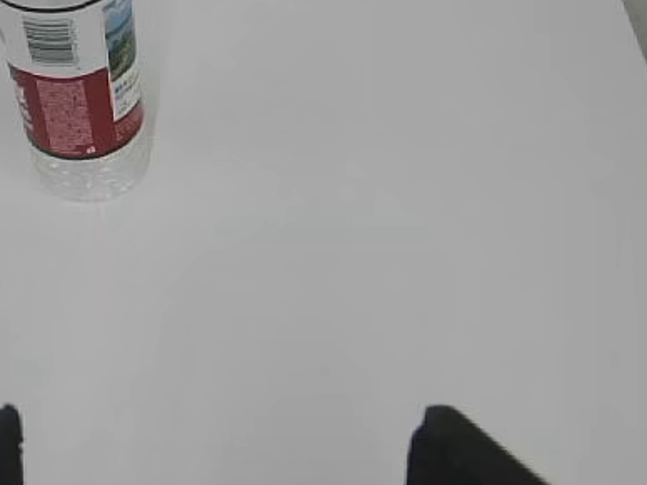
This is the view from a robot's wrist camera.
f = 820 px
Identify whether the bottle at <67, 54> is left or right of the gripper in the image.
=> left
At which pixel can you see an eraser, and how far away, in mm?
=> not visible
